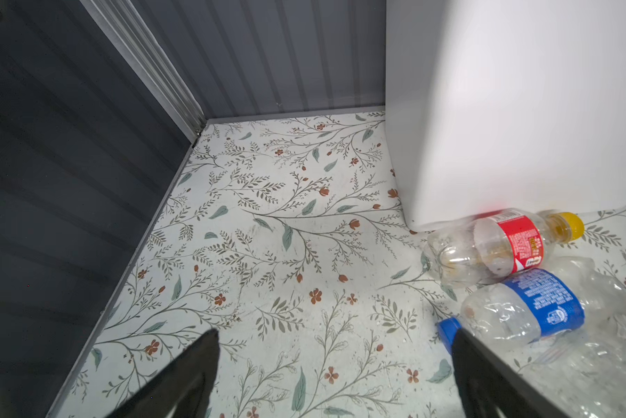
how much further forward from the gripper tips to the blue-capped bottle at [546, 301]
around 87 millimetres
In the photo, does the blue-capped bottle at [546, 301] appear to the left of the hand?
no
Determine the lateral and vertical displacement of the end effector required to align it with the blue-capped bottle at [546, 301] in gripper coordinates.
right by 189 millimetres and down by 72 millimetres
